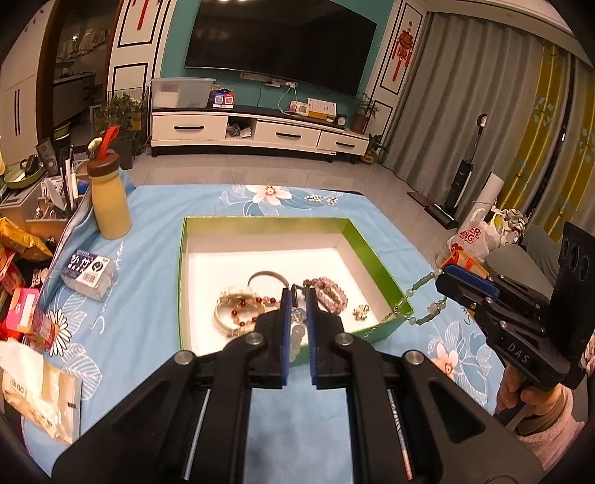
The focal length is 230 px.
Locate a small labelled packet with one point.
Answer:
(89, 270)

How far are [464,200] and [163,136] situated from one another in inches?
107.91

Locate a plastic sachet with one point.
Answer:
(41, 395)

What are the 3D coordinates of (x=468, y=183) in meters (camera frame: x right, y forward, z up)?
(1.680, 1.741, 0.518)

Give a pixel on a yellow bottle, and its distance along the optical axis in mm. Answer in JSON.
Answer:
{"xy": [110, 201], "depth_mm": 277}

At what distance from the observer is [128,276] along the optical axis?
268 millimetres

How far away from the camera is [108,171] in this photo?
0.25m

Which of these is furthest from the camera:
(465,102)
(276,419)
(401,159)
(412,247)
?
(401,159)

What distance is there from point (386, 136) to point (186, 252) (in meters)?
2.89

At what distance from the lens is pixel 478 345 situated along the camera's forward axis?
31.6cm

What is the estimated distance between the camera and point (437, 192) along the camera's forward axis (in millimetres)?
2067

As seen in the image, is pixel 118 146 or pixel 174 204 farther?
pixel 118 146

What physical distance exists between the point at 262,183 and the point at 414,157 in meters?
1.83

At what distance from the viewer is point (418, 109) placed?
6.801 ft

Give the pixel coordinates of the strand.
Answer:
[420,289]

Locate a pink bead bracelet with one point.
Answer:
[331,292]

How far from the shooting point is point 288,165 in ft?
6.23

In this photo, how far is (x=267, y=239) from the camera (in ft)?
1.22

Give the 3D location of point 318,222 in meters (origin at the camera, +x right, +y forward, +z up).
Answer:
(0.036, 0.383, 0.024)

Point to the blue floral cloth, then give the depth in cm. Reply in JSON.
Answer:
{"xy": [156, 298], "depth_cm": 26.1}

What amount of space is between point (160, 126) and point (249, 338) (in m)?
1.82

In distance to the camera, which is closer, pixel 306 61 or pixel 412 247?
pixel 412 247

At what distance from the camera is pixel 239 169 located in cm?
162.6
